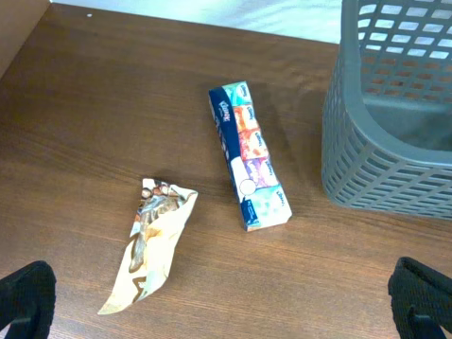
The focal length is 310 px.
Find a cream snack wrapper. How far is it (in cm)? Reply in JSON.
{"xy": [167, 200], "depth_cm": 47.9}
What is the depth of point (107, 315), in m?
0.461
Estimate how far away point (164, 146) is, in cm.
58.2
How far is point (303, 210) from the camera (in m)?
0.532
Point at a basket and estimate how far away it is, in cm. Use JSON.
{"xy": [430, 115], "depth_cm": 58.6}
